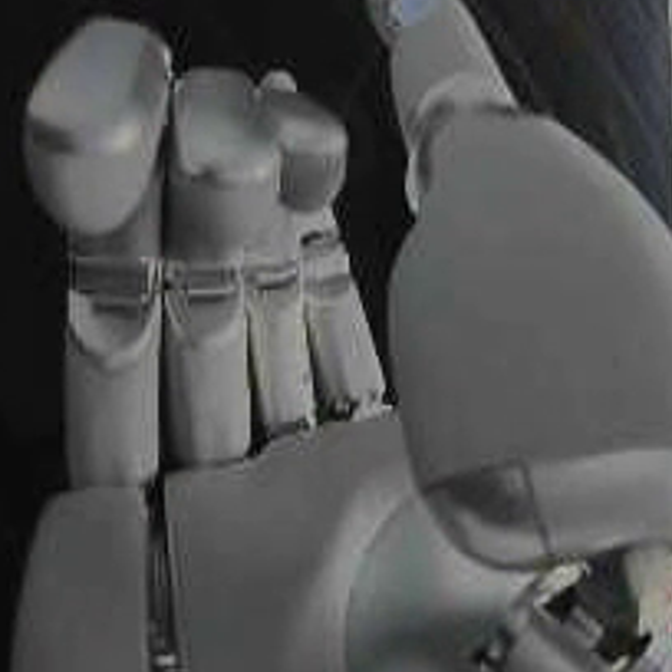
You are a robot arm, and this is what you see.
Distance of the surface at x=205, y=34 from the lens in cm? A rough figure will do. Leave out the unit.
54

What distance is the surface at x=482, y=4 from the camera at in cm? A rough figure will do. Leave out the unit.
86

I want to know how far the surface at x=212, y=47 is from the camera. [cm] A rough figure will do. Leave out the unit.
55

